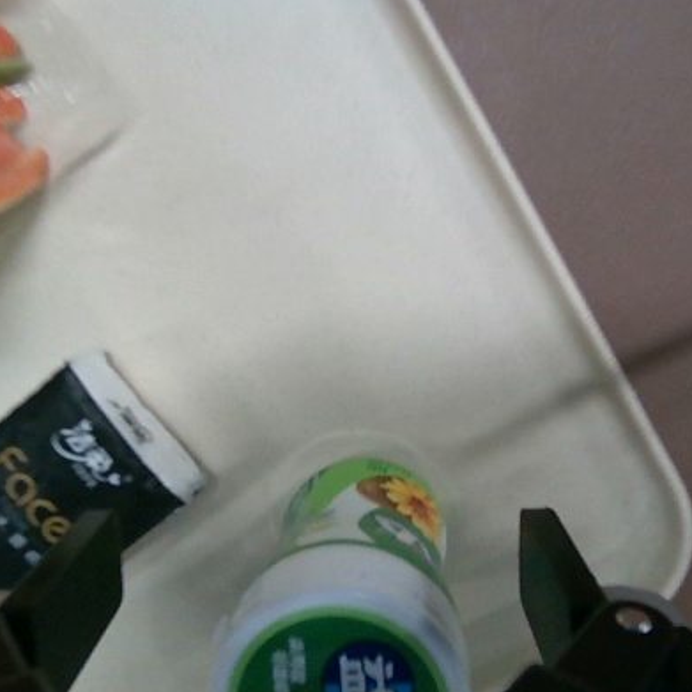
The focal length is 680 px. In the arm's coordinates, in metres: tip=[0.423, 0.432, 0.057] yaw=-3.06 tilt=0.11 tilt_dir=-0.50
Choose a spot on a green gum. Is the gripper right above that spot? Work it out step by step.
Green gum: pixel (361, 584)
Going straight down, the gripper lands at: (326, 516)
Gap right in the image ≈ 0.009 m
Gap up in the image ≈ -0.007 m
Image right, in the arm's axes = (cos(yaw), sin(yaw)) = (cos(-3.06), sin(-3.06)) = (-0.997, -0.082)
Image up, in the arm's axes = (-sin(yaw), cos(yaw)) = (0.082, -0.997)
Move = gap right · image right + gap up · image up = 0.009 · (-0.997, -0.082) + (-0.007) · (0.082, -0.997) = (-0.010, 0.006) m
New position = tip + move = (0.423, 0.432) + (-0.010, 0.006) = (0.413, 0.438) m
Distance to move = √((-0.010)² + 0.006²) = 0.012 m
Lined up (within 0.02 m)? 0.012 < 0.02, so yes
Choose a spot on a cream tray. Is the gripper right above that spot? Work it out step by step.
Cream tray: pixel (326, 124)
Going straight down, the gripper lands at: (326, 516)
Gap right in the image ≈ -0.008 m
Gap up in the image ≈ 0.097 m
Image right, in the arm's axes = (cos(yaw), sin(yaw)) = (cos(-3.06), sin(-3.06)) = (-0.997, -0.082)
Image up, in the arm's axes = (-sin(yaw), cos(yaw)) = (0.082, -0.997)
Move = gap right · image right + gap up · image up = -0.008 · (-0.997, -0.082) + 0.097 · (0.082, -0.997) = (0.016, -0.096) m
New position = tip + move = (0.423, 0.432) + (0.016, -0.096) = (0.439, 0.336) m
Distance to move = √(0.016² + (-0.096)²) = 0.097 m
Lined up (within 0.02 m)? 0.097 ≥ 0.02, so no
